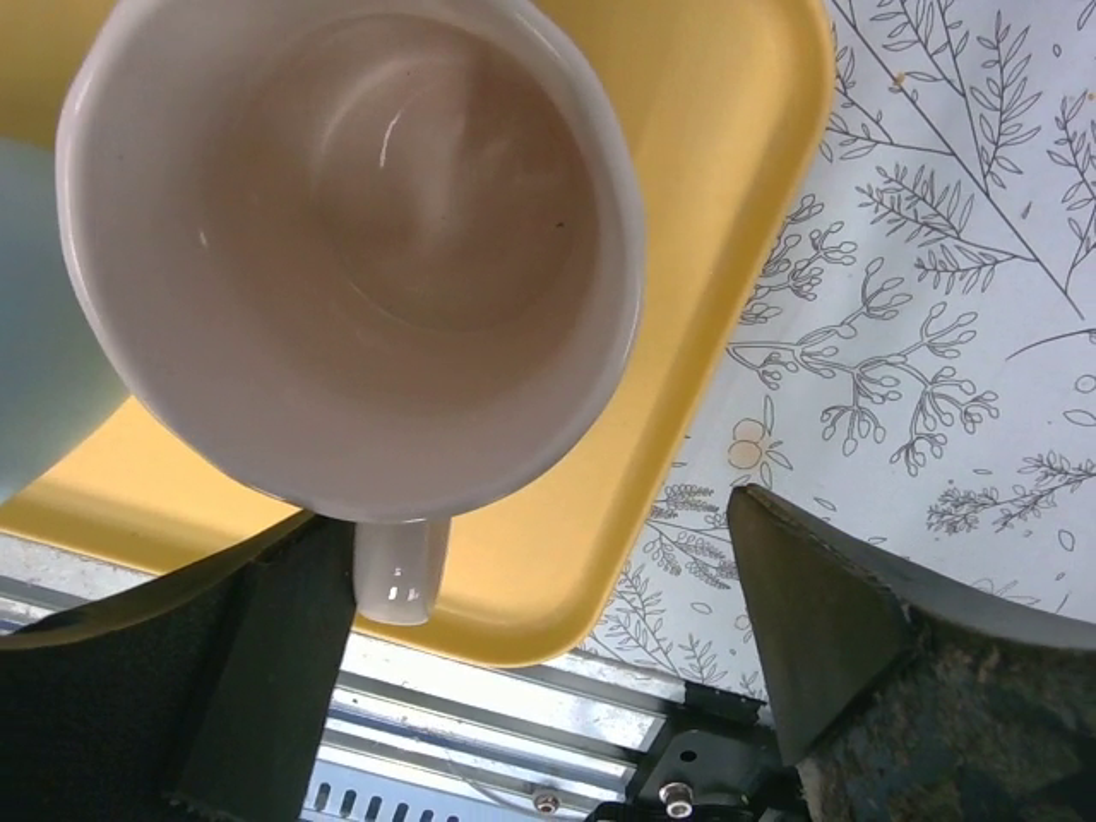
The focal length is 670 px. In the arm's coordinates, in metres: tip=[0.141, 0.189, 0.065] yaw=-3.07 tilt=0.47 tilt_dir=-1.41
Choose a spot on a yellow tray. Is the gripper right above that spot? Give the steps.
Yellow tray: at (716, 84)
Spot straight below the gripper: (561, 404)
Offset right in the picture ~ 0.038 m
Offset up in the picture ~ 0.087 m
Picture right, in the arm's axes = (cos(yaw), sin(yaw)) = (cos(-3.07), sin(-3.07)) = (-0.997, -0.072)
Picture up, in the arm's axes = (-sin(yaw), cos(yaw)) = (0.072, -0.997)
Move = offset right * picture right + offset up * picture up = 0.038 * (-0.997, -0.072) + 0.087 * (0.072, -0.997) = (-0.032, -0.089) m
New position = tip + move = (0.141, 0.189) + (-0.032, -0.089) = (0.109, 0.100) m
Length of the move = sqrt((-0.032)**2 + (-0.089)**2) = 0.095 m
Lined up (within 0.02 m)? 0.095 >= 0.02, so no
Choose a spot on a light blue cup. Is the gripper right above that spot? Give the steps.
Light blue cup: at (59, 384)
Spot straight below the gripper: (561, 404)
Offset right in the picture ~ -0.096 m
Offset up in the picture ~ 0.031 m
Picture right, in the arm's axes = (cos(yaw), sin(yaw)) = (cos(-3.07), sin(-3.07)) = (-0.997, -0.072)
Picture up, in the arm's axes = (-sin(yaw), cos(yaw)) = (0.072, -0.997)
Move = offset right * picture right + offset up * picture up = -0.096 * (-0.997, -0.072) + 0.031 * (0.072, -0.997) = (0.098, -0.024) m
New position = tip + move = (0.141, 0.189) + (0.098, -0.024) = (0.239, 0.165) m
Length of the move = sqrt(0.098**2 + (-0.024)**2) = 0.101 m
Lined up (within 0.02 m)? 0.101 >= 0.02, so no
